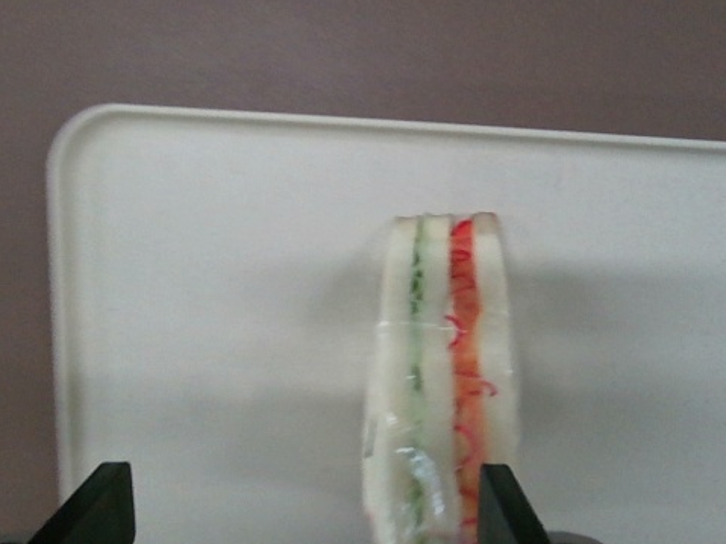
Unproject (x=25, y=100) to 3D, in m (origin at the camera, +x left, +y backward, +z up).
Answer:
(0.162, -0.280, 0.082)

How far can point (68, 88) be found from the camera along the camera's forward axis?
278 millimetres

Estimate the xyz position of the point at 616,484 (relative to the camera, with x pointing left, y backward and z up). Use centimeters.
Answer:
(-12.7, -29.4, -10.7)

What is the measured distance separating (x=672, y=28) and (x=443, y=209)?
125 mm

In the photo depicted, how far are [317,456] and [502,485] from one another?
0.18 metres

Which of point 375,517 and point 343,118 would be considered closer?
point 375,517

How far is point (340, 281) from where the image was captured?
0.28 meters

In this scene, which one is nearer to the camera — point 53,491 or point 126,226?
point 126,226

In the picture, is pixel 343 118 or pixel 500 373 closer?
pixel 500 373

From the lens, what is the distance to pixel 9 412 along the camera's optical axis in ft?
1.01

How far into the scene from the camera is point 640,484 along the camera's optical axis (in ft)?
0.96

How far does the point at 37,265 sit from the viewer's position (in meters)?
0.29

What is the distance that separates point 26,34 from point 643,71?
0.928ft

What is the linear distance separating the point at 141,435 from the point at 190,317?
0.07 m

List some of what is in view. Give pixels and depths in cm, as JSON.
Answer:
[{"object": "sandwich", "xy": [440, 381], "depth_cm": 21.2}, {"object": "tray", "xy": [200, 306], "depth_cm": 29.0}]

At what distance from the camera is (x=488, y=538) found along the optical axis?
13.5 centimetres

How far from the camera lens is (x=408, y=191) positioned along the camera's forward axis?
27.5 cm

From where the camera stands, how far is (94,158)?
27.9cm
